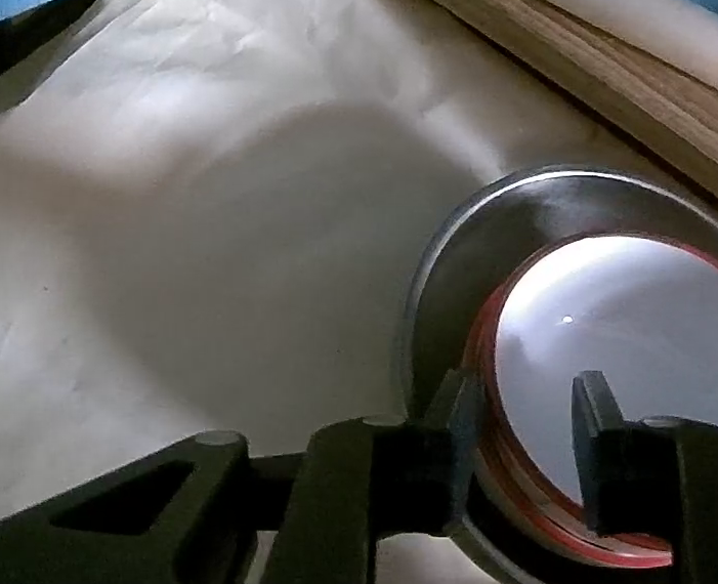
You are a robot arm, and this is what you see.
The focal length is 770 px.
Figure out whether point (x=621, y=181) or point (x=218, y=474) is nearer the camera. Return JSON. -> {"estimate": "point (x=218, y=474)"}
Figure out whether point (x=7, y=538) or point (x=676, y=119) is nearer the camera. Return JSON. -> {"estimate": "point (x=7, y=538)"}
Figure out whether point (x=544, y=224) or point (x=211, y=243) is nearer the camera. Return JSON. -> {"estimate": "point (x=544, y=224)"}
Q: distance between point (x=211, y=243) and point (x=621, y=181)? (in cm) Return JSON. -> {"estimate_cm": 11.9}
